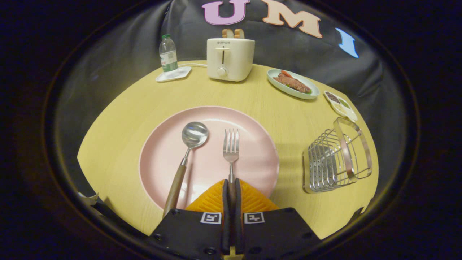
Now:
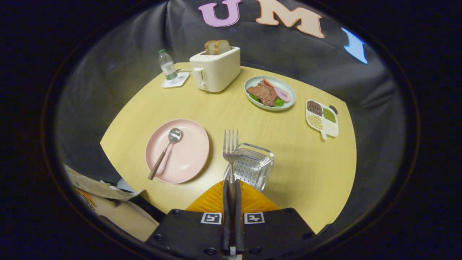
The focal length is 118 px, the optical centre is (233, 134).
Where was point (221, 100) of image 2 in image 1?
[244, 91]
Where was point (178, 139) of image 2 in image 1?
[203, 140]
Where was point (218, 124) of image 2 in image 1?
[258, 114]
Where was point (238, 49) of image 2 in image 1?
[253, 41]
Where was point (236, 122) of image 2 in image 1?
[279, 111]
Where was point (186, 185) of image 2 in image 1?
hidden
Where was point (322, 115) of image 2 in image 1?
[340, 103]
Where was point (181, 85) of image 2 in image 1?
[184, 76]
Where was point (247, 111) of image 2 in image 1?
[283, 100]
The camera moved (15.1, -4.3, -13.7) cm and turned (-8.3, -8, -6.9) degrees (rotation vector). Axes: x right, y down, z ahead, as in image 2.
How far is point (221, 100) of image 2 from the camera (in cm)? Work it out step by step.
Same point in image 1: (244, 91)
Lens distortion: too large to triangulate
Estimated depth ~ 43.2 cm
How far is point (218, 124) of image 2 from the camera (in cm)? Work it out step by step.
Same point in image 1: (258, 114)
Lens distortion: small
Corrected for the turn = (258, 114) rotated by (8.3, 8, 6.9) degrees = (281, 99)
Parallax in x = 281 - 218 = 63 px
Pixels from centre = 281 - 233 = 48 px
Depth = (focal length * move right - pixels from centre * move ahead) / parallax = (118 * 15.1 - 48 * (-13.7)) / 63 = (1781.8 - (-657.6)) / 63 = 2439.4 / 63 = 38.7 cm
